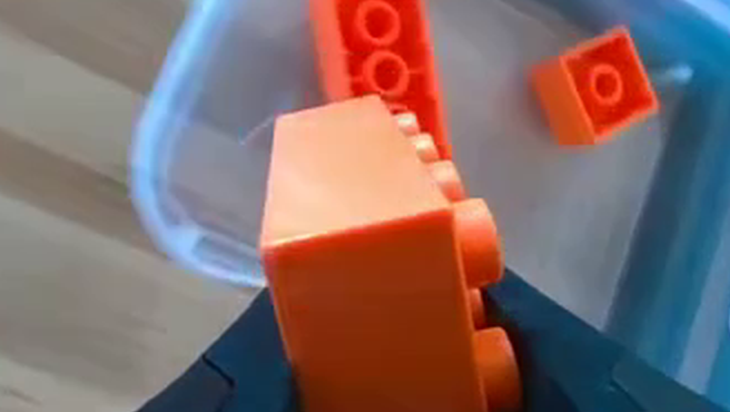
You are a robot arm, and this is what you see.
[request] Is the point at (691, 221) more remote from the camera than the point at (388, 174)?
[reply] yes
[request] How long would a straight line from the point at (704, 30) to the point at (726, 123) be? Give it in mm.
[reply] 47 millimetres
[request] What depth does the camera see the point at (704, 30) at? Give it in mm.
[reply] 256 millimetres
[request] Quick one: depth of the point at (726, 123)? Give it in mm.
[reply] 285 millimetres
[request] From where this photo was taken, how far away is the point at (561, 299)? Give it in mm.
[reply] 276 millimetres
